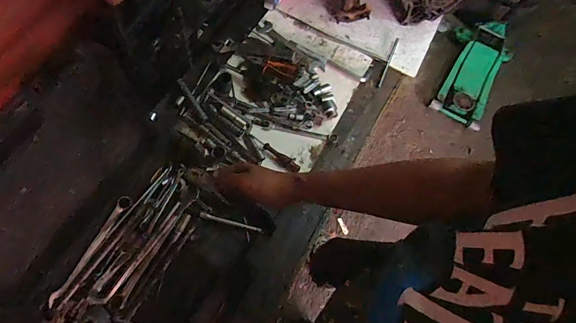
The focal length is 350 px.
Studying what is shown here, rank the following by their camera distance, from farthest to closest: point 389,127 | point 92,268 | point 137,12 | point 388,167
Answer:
1. point 389,127
2. point 137,12
3. point 92,268
4. point 388,167

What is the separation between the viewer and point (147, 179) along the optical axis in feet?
2.625

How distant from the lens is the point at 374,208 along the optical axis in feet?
1.811

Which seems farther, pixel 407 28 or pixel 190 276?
pixel 407 28

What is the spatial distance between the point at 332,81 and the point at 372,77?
0.133 metres

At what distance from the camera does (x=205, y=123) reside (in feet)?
2.930

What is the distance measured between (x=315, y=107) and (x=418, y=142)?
101.7cm

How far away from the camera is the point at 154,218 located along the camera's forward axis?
2.495 ft

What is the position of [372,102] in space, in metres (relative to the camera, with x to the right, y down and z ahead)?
(0.242, -0.173, 1.043)

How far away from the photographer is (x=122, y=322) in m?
0.686

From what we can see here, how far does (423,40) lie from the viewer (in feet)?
3.796

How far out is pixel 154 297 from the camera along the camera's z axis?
717 mm

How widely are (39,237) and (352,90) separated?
2.806 feet

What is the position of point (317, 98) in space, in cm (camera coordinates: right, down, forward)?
(7.9, -17.9, 98.5)

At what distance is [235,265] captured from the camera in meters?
0.763

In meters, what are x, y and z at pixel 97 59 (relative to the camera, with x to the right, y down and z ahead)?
(-0.442, -0.237, 0.755)

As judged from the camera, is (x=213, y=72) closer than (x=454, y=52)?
Yes

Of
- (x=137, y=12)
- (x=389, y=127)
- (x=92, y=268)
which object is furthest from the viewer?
(x=389, y=127)

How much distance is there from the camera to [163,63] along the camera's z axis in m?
0.871

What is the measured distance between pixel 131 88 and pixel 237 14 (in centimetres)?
41.7

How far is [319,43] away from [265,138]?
0.389m

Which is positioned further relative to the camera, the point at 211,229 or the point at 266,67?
the point at 266,67

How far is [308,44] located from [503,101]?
5.096 ft
